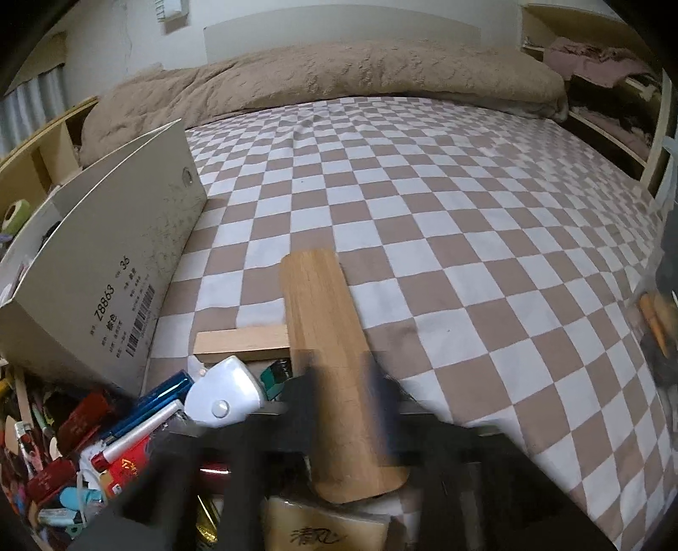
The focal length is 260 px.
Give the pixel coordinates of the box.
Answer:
(110, 271)

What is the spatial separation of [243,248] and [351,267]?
102mm

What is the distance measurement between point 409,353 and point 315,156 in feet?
1.02

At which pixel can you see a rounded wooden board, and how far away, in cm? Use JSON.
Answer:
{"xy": [335, 390], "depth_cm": 11.6}

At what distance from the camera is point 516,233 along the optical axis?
0.22m

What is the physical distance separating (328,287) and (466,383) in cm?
10.4

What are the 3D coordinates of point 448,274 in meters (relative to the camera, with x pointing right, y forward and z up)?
(0.082, 0.190, 0.013)

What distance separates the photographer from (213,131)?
50.9 centimetres

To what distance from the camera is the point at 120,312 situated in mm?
131

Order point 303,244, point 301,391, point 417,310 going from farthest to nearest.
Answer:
point 303,244, point 417,310, point 301,391

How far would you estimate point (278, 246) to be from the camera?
22.3 cm

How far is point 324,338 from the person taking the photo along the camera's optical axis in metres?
0.14

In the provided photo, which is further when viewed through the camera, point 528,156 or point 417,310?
point 528,156

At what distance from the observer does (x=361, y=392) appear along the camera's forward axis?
0.376ft

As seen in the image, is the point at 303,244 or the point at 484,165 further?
the point at 484,165

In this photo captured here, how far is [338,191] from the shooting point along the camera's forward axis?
0.909 ft

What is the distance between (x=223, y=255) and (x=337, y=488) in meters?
0.21

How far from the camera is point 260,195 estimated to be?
284 millimetres

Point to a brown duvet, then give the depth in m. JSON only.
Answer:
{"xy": [331, 81], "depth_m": 0.566}

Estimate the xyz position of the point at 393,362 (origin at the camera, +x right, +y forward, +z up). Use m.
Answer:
(0.031, 0.150, -0.042)

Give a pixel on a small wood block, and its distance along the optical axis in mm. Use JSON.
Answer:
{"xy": [242, 341], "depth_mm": 150}
